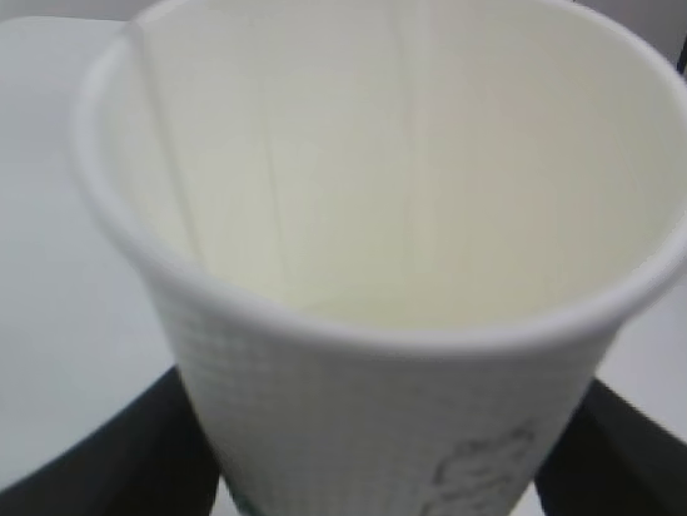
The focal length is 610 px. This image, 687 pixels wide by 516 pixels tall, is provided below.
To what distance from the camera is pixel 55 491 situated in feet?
0.249

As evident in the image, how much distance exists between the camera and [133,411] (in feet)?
0.315

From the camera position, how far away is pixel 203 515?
11.0cm

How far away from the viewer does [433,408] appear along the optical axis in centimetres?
6.2

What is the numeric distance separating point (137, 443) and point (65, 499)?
1.4cm

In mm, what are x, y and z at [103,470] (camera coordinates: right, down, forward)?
(-30, 27, 81)

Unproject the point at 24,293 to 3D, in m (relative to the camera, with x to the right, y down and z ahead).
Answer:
(-0.160, 0.018, 0.319)

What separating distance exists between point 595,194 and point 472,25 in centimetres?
3.7

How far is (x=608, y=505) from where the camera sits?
84 mm

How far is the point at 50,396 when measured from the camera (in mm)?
271

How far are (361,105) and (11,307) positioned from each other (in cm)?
25.8

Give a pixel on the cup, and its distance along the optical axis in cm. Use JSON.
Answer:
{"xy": [391, 378], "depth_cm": 5.8}

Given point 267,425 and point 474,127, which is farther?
point 474,127

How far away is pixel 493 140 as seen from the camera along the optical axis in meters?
0.117

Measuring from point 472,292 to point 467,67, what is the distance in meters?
0.049

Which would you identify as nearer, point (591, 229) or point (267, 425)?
point (267, 425)

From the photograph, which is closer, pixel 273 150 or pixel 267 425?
pixel 267 425

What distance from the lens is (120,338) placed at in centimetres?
29.5
